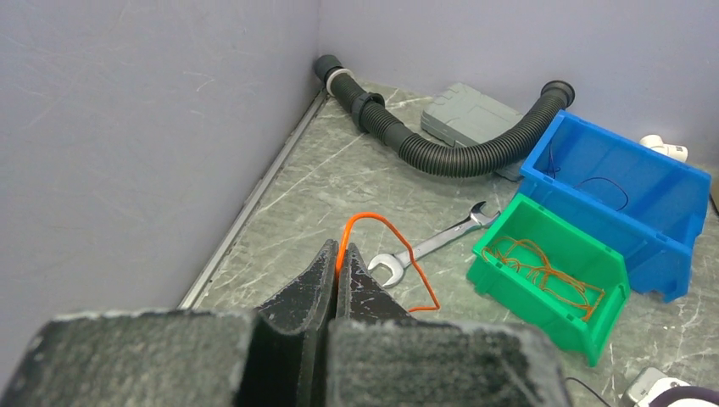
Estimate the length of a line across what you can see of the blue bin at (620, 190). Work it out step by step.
Physical size ≈ 25.5 cm
Edges: (521, 167), (694, 242)
Size in pixels = √((694 - 521)² + (242 - 167)²) = 189 px
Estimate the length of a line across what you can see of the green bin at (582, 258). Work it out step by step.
Physical size ≈ 18.8 cm
Edges: (483, 235), (617, 318)
Size in pixels = √((617 - 483)² + (318 - 235)²) = 158 px
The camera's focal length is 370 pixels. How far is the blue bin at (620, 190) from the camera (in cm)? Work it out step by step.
Depth = focal length × physical size / size in pixels = 370 × 25.5 / 189 = 49.9 cm
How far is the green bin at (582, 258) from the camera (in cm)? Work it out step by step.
Depth = focal length × physical size / size in pixels = 370 × 18.8 / 158 = 44.0 cm
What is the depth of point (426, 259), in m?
0.511
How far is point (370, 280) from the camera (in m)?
0.101
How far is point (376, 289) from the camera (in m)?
0.094
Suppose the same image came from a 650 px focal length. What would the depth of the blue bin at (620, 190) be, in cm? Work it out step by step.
Depth = focal length × physical size / size in pixels = 650 × 25.5 / 189 = 87.7 cm
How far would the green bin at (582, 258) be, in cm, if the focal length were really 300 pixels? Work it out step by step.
Depth = focal length × physical size / size in pixels = 300 × 18.8 / 158 = 35.7 cm
